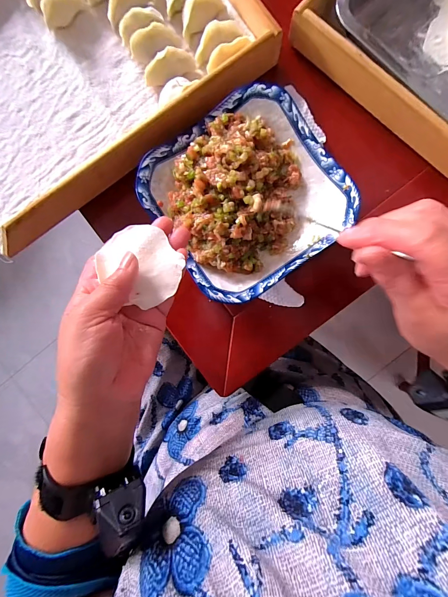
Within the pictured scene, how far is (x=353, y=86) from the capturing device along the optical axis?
311mm

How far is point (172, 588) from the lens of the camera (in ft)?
0.608

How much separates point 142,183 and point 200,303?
5.52 inches

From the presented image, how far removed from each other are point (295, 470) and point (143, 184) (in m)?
0.294

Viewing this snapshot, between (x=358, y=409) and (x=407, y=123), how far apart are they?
0.292 meters

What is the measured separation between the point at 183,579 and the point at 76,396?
0.135 meters

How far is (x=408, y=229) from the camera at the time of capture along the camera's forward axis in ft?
0.526

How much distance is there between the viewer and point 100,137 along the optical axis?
0.335m

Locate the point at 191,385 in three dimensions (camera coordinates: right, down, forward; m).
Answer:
(-0.050, 0.133, 0.443)

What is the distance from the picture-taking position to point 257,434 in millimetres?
265

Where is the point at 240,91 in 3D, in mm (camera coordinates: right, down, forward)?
(17, -211, 296)

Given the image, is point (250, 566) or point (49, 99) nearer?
point (250, 566)

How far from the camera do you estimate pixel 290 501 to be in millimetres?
205

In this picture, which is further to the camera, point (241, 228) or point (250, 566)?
point (241, 228)

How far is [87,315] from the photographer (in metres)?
0.199

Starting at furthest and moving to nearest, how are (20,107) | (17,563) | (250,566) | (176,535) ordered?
(20,107)
(17,563)
(176,535)
(250,566)

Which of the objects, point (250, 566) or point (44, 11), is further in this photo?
point (44, 11)

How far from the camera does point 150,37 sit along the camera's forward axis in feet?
1.016

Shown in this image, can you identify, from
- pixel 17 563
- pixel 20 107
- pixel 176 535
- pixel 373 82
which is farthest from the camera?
pixel 20 107

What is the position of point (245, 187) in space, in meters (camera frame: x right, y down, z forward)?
(0.021, -0.107, 0.282)

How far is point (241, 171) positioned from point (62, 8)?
290mm

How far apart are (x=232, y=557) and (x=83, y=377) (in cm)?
14.9

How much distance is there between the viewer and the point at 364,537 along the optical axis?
0.176 metres
